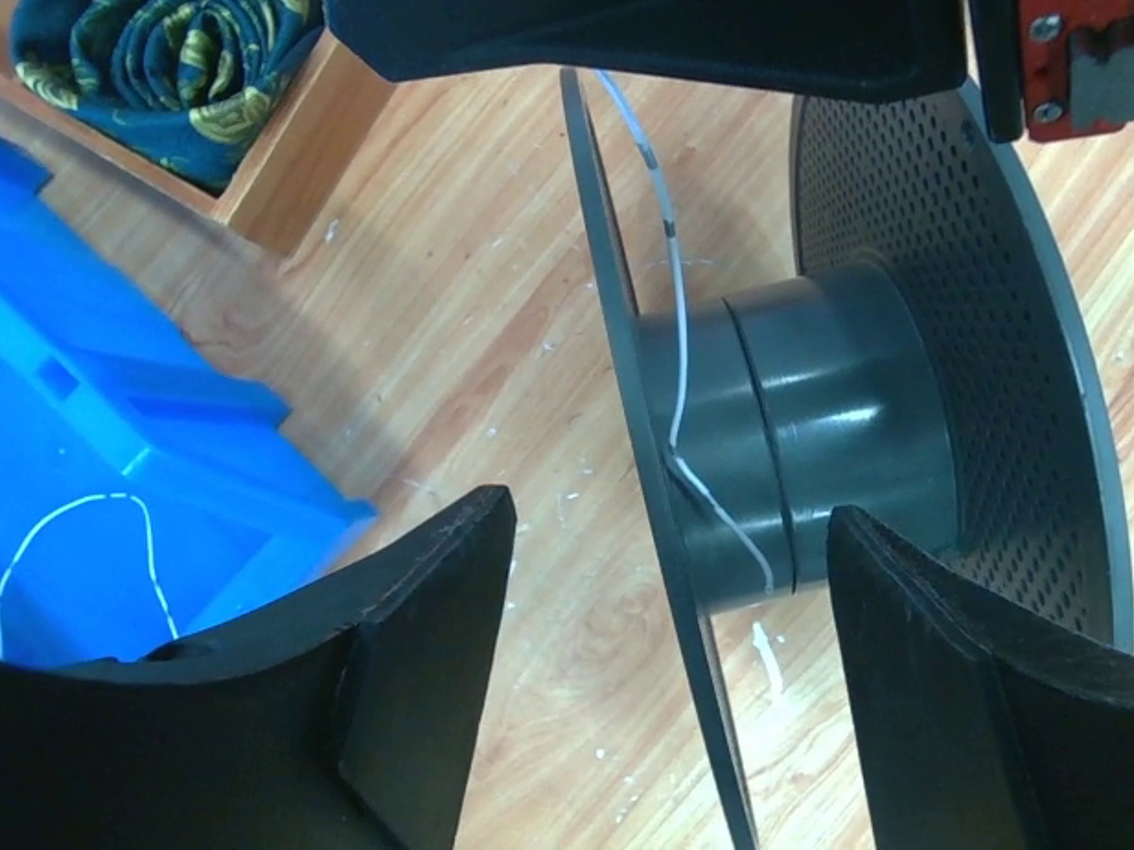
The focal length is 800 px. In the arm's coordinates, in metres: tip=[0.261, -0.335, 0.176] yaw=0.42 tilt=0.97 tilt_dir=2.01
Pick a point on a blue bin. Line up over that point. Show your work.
Blue bin: at (23, 453)
Spot straight below the gripper: (669, 515)
Offset right in the image ~ -0.260 m
Offset up in the image ~ 0.014 m
Image right, in the arm's axes = (cos(yaw), sin(yaw)) = (cos(0.42), sin(0.42)) = (0.913, 0.408)
Image up, in the arm's axes = (-sin(yaw), cos(yaw)) = (-0.408, 0.913)
Move = offset right * image right + offset up * image up = -0.260 * (0.913, 0.408) + 0.014 * (-0.408, 0.913) = (-0.243, -0.093) m
Goal = tip + move = (0.261, -0.335) + (-0.243, -0.093) = (0.018, -0.428) m
Length of the move = sqrt((-0.243)**2 + (-0.093)**2) = 0.260 m
Lined up before the move (within 0.02 m)? 0.260 >= 0.02, so no
